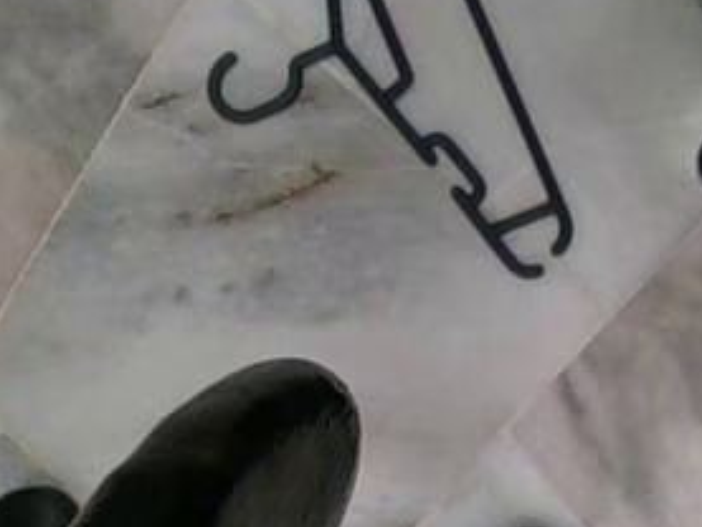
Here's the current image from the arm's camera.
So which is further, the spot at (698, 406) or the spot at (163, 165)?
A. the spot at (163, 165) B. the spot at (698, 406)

A

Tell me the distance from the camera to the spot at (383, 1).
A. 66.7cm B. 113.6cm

A

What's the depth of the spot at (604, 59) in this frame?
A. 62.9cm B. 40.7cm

A

